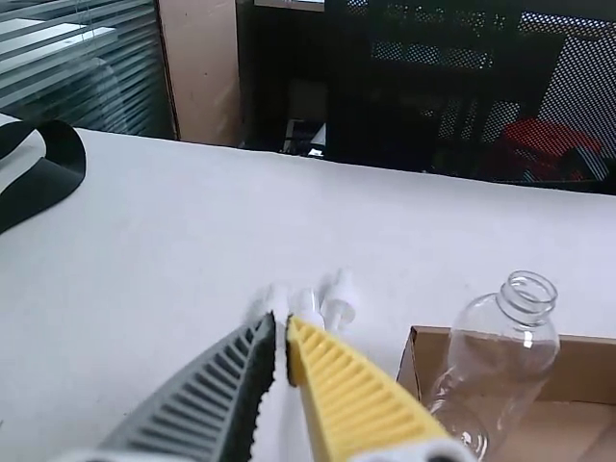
**Where along the depth axis is the spot at pixel (105, 223), counting from the camera, in cm? Round it. Don't use digits.**
thirty-nine centimetres

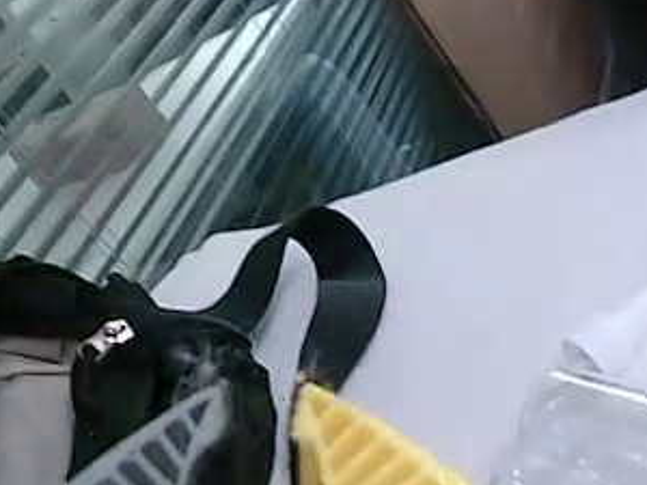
**Where along the depth axis is the spot at pixel (449, 106), counting from the camera, in cm? Round it. Don't use digits.**
one hundred sixty-three centimetres

